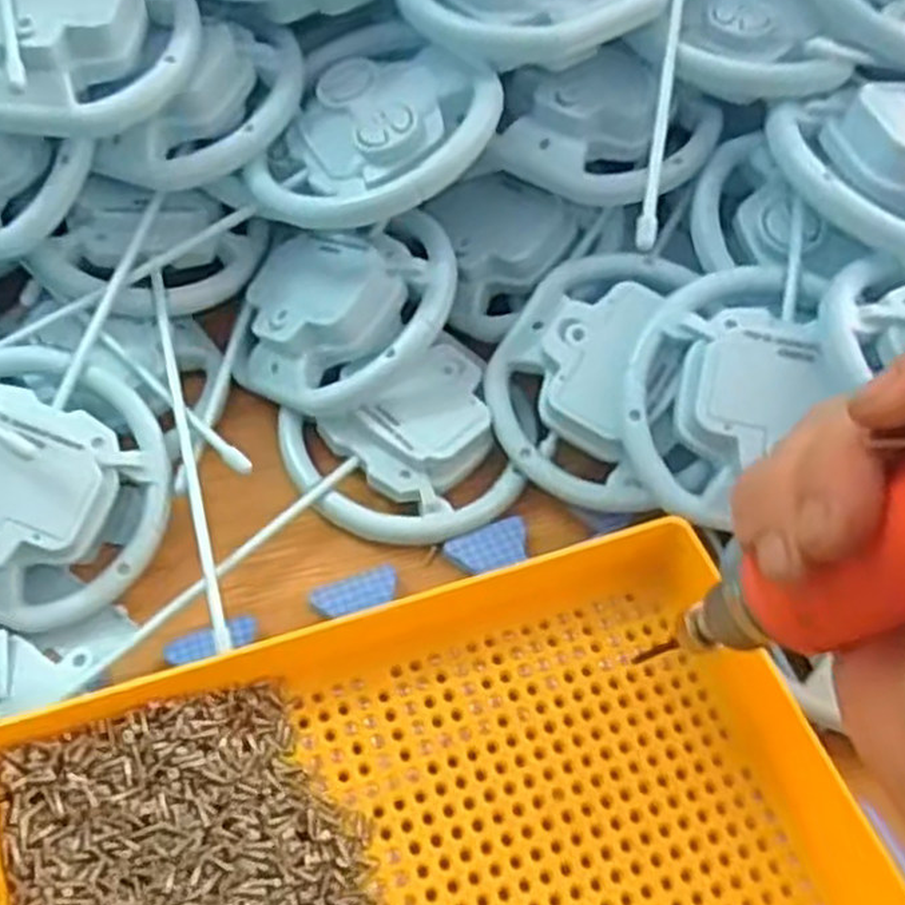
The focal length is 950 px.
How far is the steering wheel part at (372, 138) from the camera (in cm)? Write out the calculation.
Edge pixels: (404, 24), (287, 225)
Real span ~ 9.2 cm
Span in pixels = sqrt((404 - 287)**2 + (225 - 24)**2) = 233 px
Distance from the camera = focal length * real span / span in pixels = 950 * 9.2 / 233 = 37.5 cm
